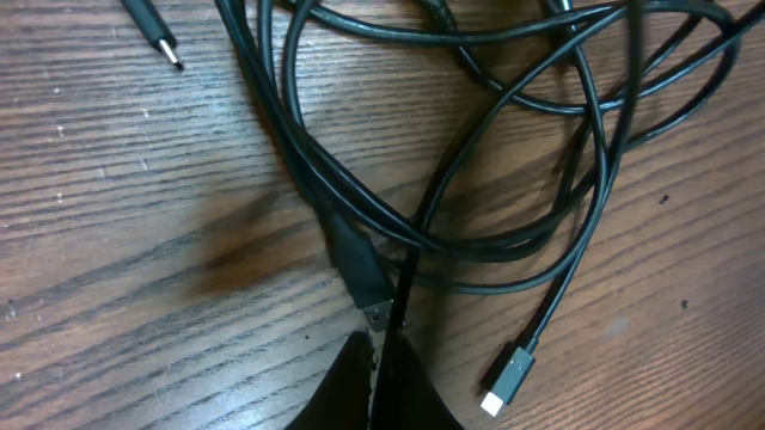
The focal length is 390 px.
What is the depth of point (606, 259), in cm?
18.0
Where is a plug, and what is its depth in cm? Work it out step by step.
Location: (503, 378)
Edges: (488, 369), (518, 389)
Apparent size = √((518 - 488)² + (389 - 369)²) = 36 px
Physical size ≈ 1.5 cm
Depth = focal length · physical size / apparent size = 390 · 1.5 / 36 = 16.2 cm
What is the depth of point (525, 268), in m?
0.165
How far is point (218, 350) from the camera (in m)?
0.129
